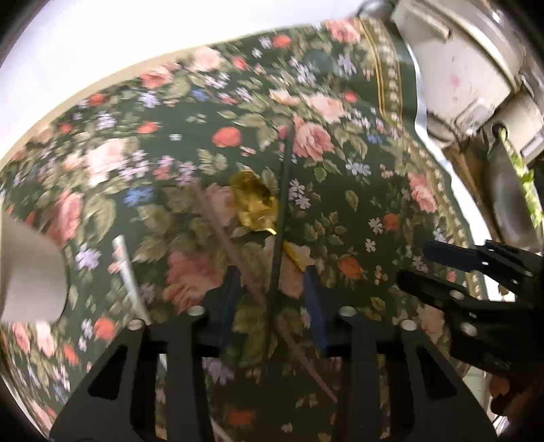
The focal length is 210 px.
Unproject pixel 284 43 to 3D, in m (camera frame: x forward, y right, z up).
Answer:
(0.199, 0.015, 0.227)

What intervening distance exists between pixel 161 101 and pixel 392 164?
278mm

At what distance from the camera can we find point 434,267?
0.567 feet

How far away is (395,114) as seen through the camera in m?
0.249

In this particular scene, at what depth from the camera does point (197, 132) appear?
0.595 ft

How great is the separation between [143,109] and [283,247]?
0.217 meters

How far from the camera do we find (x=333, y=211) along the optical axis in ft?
0.547

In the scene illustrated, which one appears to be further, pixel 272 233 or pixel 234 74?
pixel 234 74

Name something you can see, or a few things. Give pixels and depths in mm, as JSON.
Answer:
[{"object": "brown chopstick", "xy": [231, 248], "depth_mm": 151}, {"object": "worktop", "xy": [340, 190], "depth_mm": 176}, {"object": "gold spoon", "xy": [253, 200], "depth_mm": 160}, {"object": "black chopstick", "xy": [284, 190], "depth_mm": 170}, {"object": "white utensil handle", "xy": [127, 272], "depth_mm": 127}]

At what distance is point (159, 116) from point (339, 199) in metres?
0.203

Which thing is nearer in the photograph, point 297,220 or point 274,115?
point 297,220

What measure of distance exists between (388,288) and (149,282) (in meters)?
0.190

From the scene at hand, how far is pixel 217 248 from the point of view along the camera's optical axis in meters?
0.149

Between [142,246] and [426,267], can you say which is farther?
[426,267]

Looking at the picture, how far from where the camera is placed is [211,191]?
16.3 cm

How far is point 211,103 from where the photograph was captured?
0.199 metres

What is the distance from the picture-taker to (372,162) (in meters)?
0.199

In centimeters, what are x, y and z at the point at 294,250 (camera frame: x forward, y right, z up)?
(15.5, 1.7, -2.3)
